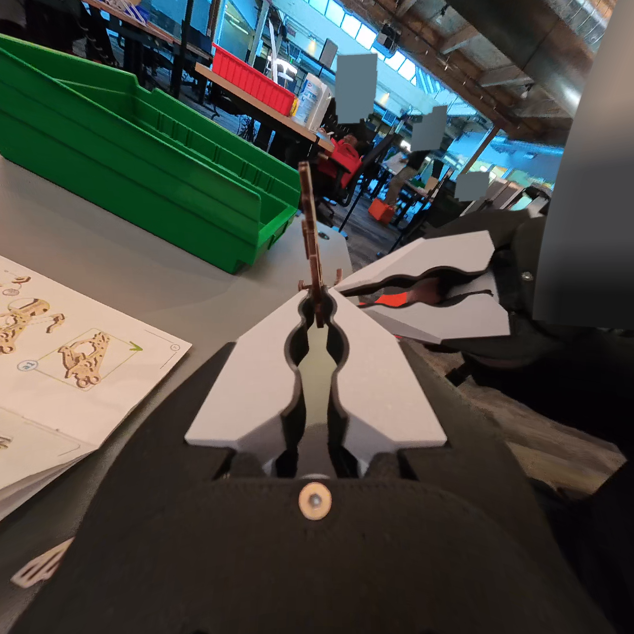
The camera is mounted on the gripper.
The range from the camera to pixel (609, 604) is 15.0 centimetres.
Along the camera's viewing axis, pixel (134, 153) is 24.8 centimetres out.
From where the picture was taken, pixel (491, 217) is about 16.2 centimetres away.
Measured from the camera, pixel (3, 265) is 19.1 centimetres away.
Measured from the camera, pixel (518, 365) is 22.3 centimetres away.
Relative to the camera, pixel (147, 318) sits at a depth of 21.7 centimetres.
The distance from the camera to pixel (327, 172) is 222.4 centimetres.
